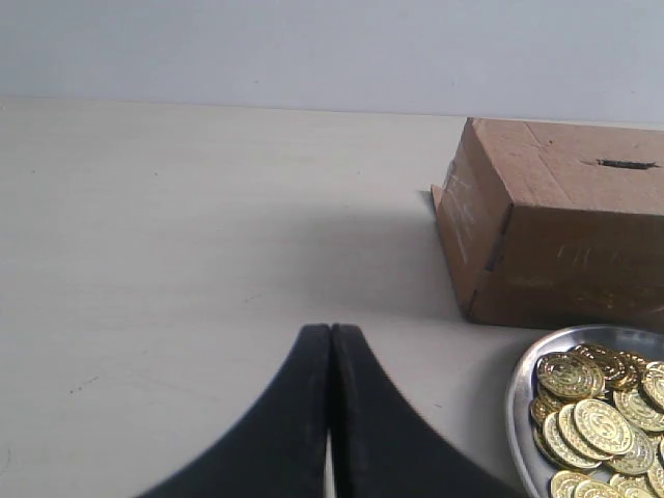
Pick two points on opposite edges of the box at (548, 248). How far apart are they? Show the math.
Physical span ≈ 16.1 cm
Endpoints: (548, 123), (548, 327)
Span in pixels = 327 - 123 = 204 px
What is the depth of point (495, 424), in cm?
30.5
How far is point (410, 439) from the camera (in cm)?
7.2
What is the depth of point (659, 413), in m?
0.312
